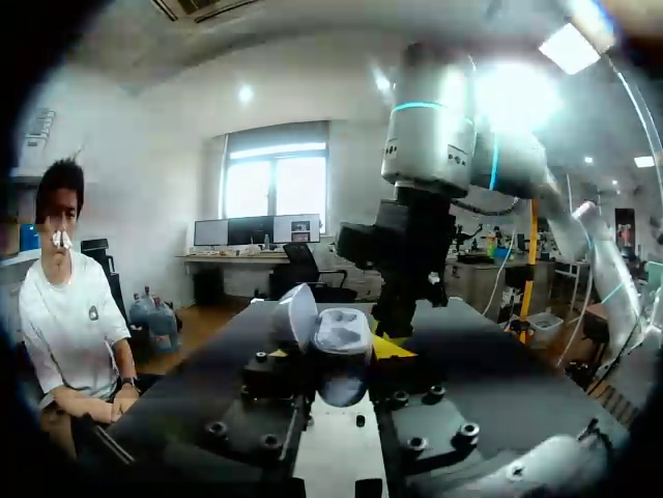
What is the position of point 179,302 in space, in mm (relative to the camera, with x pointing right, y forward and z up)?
(-2129, 2248, -641)

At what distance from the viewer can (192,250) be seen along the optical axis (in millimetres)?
2436

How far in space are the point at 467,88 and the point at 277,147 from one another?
3129mm

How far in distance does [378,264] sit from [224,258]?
7.699 ft

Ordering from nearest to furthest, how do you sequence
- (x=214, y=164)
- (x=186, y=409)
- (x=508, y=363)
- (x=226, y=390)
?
(x=186, y=409)
(x=226, y=390)
(x=508, y=363)
(x=214, y=164)

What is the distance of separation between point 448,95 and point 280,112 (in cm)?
295.6

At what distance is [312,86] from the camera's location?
1924 millimetres

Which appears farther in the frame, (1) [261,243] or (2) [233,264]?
(2) [233,264]

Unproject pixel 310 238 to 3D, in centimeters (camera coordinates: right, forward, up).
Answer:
(-36.9, 257.9, 18.6)

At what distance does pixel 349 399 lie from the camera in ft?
0.28

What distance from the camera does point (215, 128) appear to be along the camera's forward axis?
241.6cm

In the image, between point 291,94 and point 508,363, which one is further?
point 291,94

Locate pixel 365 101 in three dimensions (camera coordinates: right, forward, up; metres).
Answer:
(0.297, 2.221, 1.894)

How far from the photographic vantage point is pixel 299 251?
1.98 m

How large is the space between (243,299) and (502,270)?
10.167 ft

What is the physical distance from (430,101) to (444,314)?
52.9cm

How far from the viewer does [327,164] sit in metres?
2.77

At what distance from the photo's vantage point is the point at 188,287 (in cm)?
245.1

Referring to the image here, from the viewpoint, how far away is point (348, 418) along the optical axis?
0.21 metres

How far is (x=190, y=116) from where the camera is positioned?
196.6cm

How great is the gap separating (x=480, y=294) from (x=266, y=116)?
314.1 centimetres

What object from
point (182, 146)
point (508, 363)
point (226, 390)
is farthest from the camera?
point (182, 146)

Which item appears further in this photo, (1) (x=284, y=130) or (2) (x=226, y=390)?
(1) (x=284, y=130)
